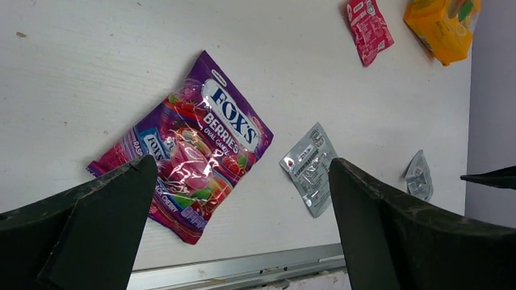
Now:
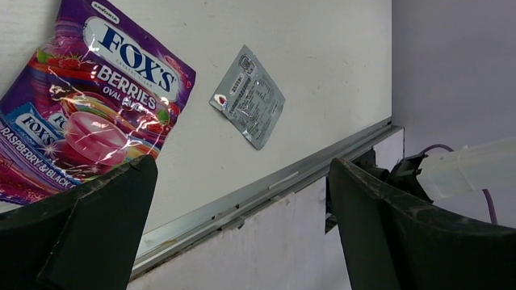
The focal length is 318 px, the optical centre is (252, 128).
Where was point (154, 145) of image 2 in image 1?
[230, 183]
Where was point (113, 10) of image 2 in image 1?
[224, 77]
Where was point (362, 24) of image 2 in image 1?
[435, 126]
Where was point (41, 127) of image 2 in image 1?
[158, 146]
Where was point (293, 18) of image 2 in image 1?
[365, 108]
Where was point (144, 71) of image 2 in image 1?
[235, 124]
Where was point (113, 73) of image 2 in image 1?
[214, 119]
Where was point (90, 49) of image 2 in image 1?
[203, 100]
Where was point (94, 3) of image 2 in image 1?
[213, 70]
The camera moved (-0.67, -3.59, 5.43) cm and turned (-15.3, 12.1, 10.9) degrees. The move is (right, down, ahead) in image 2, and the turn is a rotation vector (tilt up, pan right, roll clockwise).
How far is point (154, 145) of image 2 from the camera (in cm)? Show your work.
In image 1: (230, 183)
Lens distortion: small
Corrected for the turn = (230, 183) rotated by (15.3, -12.1, -10.9) degrees = (164, 108)
Disparity in y = 108 - 145 = -37 px
Pixels from centre = 108 - 128 = -20 px
Depth = (focal length * move down - pixels from centre * move ahead) / disparity = (318 * (-3.59) - (-20) * 5.43) / (-37) = (-1141.62 - (-108.6)) / (-37) = -1033.02 / (-37) = 27.9 cm
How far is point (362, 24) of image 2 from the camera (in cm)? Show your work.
In image 1: (435, 126)
Lens distortion: small
Corrected for the turn = (435, 126) rotated by (15.3, -12.1, -10.9) degrees = (350, 16)
Disparity in x = 350 - 362 = -12 px
Pixels from centre = 350 - 252 = 98 px
Depth = (focal length * move right - pixels from centre * move ahead) / disparity = (318 * (-0.67) - 98 * 5.43) / (-12) = (-213.06 - 532.14) / (-12) = -745.2 / (-12) = 62.1 cm
